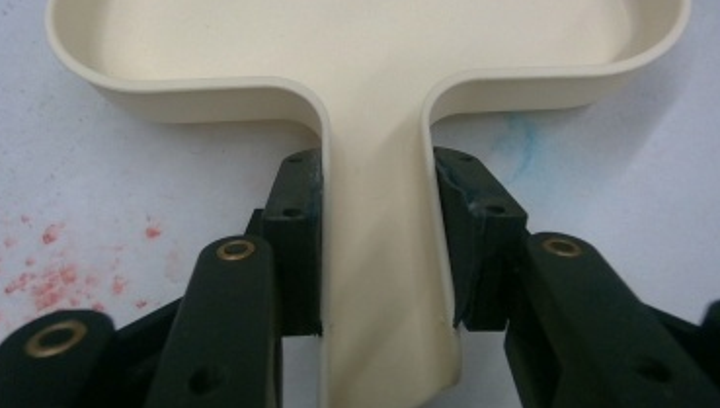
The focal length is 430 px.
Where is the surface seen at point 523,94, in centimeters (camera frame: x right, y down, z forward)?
(4.2, -2.8, 10.8)

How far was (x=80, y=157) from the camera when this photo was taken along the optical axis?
0.444ft

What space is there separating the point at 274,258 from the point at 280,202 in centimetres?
1.3

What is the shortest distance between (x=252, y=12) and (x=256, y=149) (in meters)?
0.043

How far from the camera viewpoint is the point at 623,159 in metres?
0.126

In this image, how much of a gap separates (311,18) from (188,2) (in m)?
0.041

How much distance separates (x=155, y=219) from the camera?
0.420ft

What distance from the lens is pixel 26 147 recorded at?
0.137 m

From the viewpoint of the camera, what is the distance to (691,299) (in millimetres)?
114

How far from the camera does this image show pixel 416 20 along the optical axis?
0.427 ft

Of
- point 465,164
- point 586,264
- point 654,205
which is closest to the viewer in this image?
point 586,264

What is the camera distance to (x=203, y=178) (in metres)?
0.131

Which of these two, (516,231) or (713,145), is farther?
(713,145)

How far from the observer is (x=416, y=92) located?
4.79 inches

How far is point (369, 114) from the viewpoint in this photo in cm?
11.7

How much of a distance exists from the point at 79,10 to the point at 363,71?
3.31 inches

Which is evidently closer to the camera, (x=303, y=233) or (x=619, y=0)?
(x=303, y=233)

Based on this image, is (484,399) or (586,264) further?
(484,399)

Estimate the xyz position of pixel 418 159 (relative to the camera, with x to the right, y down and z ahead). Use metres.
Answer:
(0.014, -0.011, 0.104)

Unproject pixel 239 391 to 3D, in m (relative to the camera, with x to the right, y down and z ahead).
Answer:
(-0.014, 0.022, 0.048)

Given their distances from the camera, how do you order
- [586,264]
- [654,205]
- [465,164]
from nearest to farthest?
[586,264], [465,164], [654,205]

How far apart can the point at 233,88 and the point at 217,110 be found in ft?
0.043

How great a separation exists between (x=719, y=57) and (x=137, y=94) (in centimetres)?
17.1
